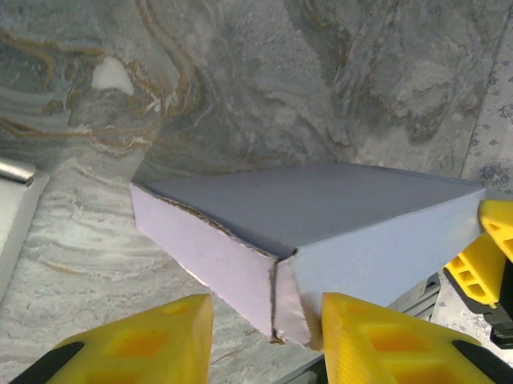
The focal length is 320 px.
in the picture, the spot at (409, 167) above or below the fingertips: above
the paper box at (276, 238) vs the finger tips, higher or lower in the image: higher
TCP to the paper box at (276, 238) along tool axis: 21 millimeters
